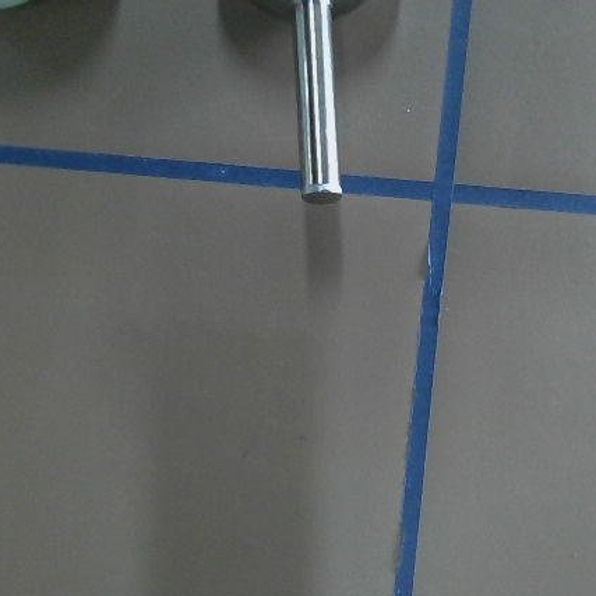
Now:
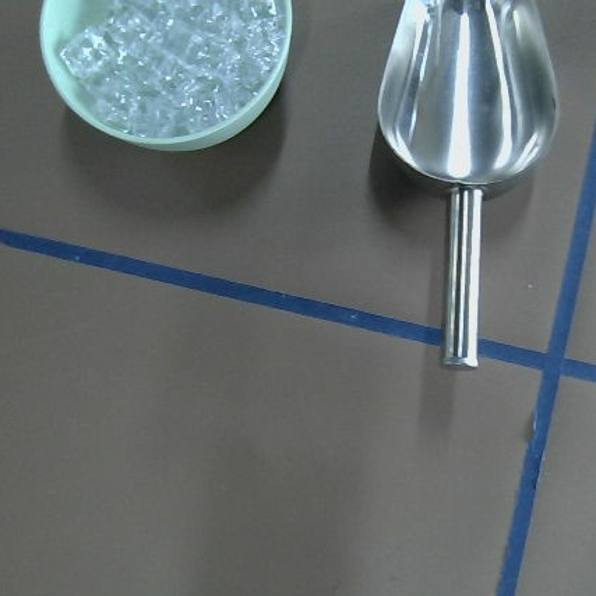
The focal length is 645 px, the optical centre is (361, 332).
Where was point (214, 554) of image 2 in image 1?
[117, 439]
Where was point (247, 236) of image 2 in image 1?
[96, 100]
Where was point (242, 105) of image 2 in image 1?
out of view
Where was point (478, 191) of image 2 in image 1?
[324, 1]
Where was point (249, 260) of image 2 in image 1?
[102, 126]
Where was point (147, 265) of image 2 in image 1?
out of view
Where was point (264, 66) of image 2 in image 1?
out of view
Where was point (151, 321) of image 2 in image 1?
[10, 208]
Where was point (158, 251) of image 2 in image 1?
[4, 131]
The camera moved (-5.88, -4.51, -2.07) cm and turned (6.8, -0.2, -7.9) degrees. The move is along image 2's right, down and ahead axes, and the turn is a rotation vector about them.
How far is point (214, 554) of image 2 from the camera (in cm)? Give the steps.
Match in image 1: (117, 439)
Lens distortion: small
Corrected for the turn = (117, 439) rotated by (-6.8, 0.2, 7.9) degrees = (96, 483)
Shift in x = 96 − 214 = -118 px
Pixels from centre = 96 − 361 = -265 px
Depth = (focal length × move right − pixels from centre × move ahead) ÷ shift = (645 × (-5.88) − (-265) × (-2.07)) ÷ (-118) = (-3792.6 − 548.55) ÷ (-118) = -4341.15 ÷ (-118) = 36.8 cm
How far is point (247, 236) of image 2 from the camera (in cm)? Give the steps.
Match in image 1: (96, 100)
Lens distortion: small
Corrected for the turn = (96, 100) rotated by (-6.8, 0.2, 7.9) degrees = (136, 151)
Shift in x = 136 − 247 = -111 px
Pixels from centre = 136 − 361 = -225 px
Depth = (focal length × move right − pixels from centre × move ahead) ÷ shift = (645 × (-5.88) − (-225) × (-2.07)) ÷ (-111) = (-3792.6 − 465.75) ÷ (-111) = -4258.35 ÷ (-111) = 38.4 cm
